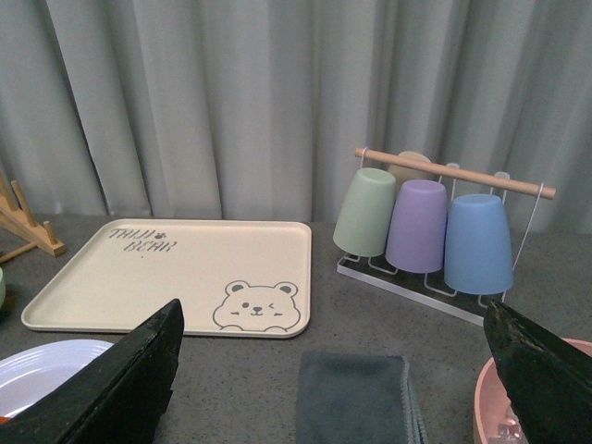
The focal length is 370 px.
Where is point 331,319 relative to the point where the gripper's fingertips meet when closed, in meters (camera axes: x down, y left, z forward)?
(0.101, -0.039, 0.387)

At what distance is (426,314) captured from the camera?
496 mm

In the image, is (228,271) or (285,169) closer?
(228,271)

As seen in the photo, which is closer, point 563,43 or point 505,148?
point 563,43

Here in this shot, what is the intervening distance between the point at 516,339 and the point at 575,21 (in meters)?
0.672

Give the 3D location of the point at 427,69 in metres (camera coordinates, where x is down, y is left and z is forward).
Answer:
(-0.250, -0.209, 0.583)

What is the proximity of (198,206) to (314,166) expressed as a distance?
0.236 m

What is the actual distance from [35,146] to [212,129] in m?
0.325

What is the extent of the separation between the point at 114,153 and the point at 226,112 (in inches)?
8.45

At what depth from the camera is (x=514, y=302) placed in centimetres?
51.4

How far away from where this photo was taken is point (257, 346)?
44.8 cm

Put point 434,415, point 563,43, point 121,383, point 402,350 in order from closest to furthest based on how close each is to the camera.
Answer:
point 121,383, point 434,415, point 402,350, point 563,43

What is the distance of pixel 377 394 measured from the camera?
38.0cm

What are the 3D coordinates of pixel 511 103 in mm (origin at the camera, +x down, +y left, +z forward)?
(-202, -352, 596)

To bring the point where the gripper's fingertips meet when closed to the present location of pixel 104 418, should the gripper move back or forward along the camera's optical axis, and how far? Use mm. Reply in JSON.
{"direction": "back", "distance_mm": 34}

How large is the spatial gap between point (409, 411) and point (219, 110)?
52.1 cm

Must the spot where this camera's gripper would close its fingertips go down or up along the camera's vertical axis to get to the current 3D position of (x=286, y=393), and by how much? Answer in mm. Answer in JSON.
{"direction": "down", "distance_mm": 156}

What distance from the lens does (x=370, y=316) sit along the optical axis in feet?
1.616

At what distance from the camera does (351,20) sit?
54.8 cm

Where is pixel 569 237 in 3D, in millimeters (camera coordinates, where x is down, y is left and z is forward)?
(20, -498, 666)

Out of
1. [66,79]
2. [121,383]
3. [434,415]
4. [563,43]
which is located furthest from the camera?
[66,79]

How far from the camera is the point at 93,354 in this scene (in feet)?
1.311

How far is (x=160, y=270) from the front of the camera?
58.2 cm

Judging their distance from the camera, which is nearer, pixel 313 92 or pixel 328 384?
pixel 328 384

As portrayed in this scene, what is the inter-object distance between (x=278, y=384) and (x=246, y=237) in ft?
1.030

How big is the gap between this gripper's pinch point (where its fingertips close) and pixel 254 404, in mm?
328

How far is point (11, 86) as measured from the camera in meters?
0.603
